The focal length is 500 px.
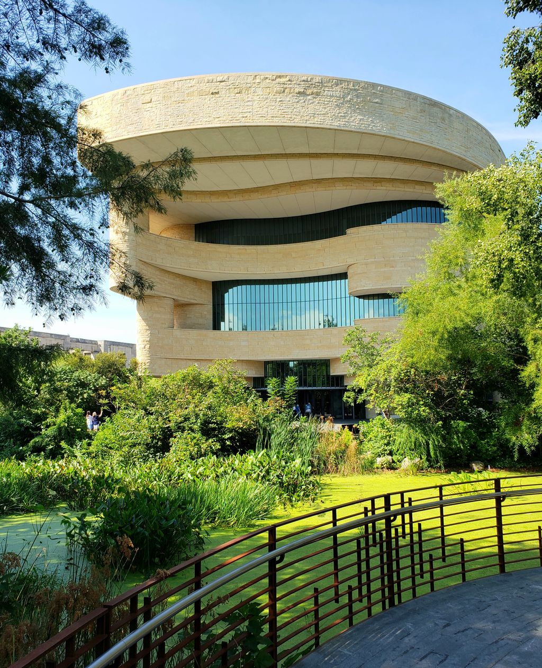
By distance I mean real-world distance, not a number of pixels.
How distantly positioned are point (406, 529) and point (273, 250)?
2691 cm

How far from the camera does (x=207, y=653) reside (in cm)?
383

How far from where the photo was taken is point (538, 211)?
33.9 ft

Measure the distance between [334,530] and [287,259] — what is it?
97.8 ft

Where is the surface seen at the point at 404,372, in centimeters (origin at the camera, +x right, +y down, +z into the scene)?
(389, 113, 1475)

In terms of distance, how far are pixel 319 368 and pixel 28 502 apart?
25.1 metres

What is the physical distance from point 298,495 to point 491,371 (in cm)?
731

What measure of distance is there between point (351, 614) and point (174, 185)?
5602mm

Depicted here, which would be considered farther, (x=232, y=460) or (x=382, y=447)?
(x=382, y=447)

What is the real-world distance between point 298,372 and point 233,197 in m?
12.1

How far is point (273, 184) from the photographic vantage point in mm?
30844

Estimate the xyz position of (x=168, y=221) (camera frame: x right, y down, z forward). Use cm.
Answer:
(-721, -790, 3553)

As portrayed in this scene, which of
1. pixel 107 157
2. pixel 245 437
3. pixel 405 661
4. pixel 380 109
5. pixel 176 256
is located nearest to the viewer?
pixel 405 661

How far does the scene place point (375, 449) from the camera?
49.4ft

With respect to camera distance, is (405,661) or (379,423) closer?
(405,661)

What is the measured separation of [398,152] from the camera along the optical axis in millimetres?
26734

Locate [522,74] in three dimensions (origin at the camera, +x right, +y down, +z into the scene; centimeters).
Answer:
(411, -425, 824)

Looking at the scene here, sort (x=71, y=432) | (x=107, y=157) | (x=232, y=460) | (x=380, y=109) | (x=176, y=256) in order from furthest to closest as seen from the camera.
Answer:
(x=176, y=256)
(x=380, y=109)
(x=71, y=432)
(x=232, y=460)
(x=107, y=157)

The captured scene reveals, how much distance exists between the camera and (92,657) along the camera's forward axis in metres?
3.51

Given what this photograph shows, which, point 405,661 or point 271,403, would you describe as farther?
point 271,403

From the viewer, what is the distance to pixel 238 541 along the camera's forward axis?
3.13m

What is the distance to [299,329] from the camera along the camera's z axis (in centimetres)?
3372

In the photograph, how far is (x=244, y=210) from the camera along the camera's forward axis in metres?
33.3
